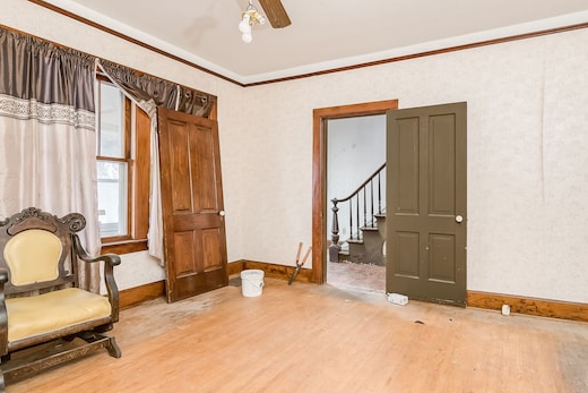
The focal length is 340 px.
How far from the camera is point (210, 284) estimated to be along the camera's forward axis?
4261mm

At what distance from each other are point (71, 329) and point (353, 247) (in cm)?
446

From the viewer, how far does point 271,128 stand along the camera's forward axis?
16.0ft

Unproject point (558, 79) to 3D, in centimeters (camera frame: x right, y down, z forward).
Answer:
(253, -112, 306)

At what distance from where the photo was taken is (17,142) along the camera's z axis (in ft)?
9.37

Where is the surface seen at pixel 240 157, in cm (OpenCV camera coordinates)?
(-77, -57, 508)

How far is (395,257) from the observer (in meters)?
3.82

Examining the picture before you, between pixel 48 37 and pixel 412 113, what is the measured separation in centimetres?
350

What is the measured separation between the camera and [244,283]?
4.02m

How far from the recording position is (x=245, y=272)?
4079 millimetres

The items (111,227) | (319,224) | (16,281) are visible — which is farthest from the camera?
(319,224)

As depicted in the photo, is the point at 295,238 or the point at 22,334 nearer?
the point at 22,334

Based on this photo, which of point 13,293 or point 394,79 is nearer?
point 13,293

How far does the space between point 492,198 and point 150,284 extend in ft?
12.5

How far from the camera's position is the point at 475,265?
137 inches

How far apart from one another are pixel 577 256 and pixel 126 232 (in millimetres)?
4544

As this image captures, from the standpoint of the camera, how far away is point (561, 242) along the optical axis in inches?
120

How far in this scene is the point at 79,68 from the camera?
10.6 ft

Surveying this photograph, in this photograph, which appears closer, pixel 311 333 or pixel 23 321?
pixel 23 321

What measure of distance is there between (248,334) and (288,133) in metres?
2.75

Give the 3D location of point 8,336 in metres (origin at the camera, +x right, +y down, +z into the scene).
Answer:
(-1.68, 0.83, 2.16)

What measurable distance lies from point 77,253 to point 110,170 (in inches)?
43.6

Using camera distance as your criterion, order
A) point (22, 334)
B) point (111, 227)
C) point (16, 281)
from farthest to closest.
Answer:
point (111, 227), point (16, 281), point (22, 334)
